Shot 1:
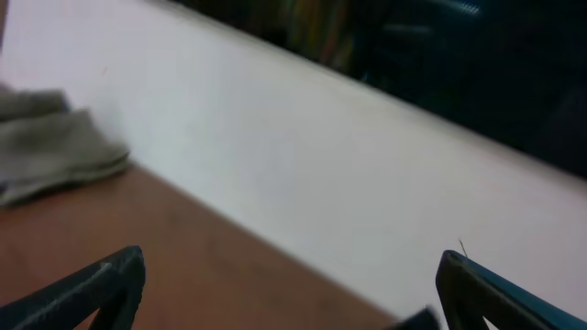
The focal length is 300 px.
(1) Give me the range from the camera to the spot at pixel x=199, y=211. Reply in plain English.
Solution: Depth: 637 millimetres.
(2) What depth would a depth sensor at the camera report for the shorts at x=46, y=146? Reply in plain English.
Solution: The camera is 545 millimetres from the shorts at x=46, y=146.
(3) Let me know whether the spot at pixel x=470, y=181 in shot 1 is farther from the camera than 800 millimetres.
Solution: No.
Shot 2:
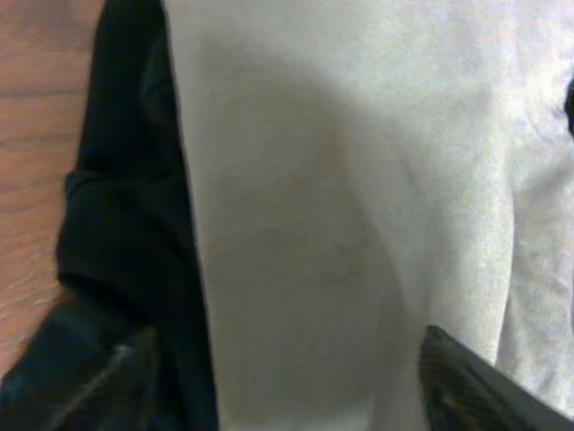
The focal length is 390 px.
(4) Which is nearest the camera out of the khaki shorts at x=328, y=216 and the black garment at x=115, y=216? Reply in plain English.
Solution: Going with the khaki shorts.
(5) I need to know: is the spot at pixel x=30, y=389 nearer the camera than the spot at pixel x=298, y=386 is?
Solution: No.
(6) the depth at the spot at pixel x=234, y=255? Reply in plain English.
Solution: 110 millimetres from the camera.
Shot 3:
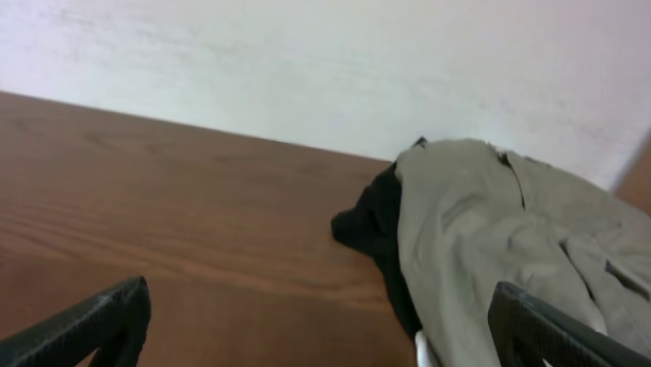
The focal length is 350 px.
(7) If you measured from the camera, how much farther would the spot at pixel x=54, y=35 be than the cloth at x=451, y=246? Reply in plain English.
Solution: My estimate is 235 millimetres.
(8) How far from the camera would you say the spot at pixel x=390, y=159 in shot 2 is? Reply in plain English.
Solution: Approximately 125 millimetres.
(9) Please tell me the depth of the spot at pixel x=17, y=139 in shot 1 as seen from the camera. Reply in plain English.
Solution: 524 millimetres.
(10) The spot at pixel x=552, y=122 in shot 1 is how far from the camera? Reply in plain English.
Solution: Estimated at 563 millimetres.
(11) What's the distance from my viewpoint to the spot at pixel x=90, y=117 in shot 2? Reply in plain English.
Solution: It's roughly 155 millimetres from the lens.
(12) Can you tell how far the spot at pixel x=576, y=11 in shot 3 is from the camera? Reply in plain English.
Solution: Roughly 512 millimetres from the viewpoint.
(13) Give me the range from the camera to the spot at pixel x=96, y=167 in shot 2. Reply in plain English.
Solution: The spot at pixel x=96, y=167 in shot 2 sits about 150 millimetres away.
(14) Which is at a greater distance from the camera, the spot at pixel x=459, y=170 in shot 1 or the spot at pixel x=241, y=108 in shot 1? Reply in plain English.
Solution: The spot at pixel x=241, y=108 in shot 1, by depth.
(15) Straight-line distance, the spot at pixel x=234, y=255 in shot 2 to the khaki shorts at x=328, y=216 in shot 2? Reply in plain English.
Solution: Around 30 millimetres.
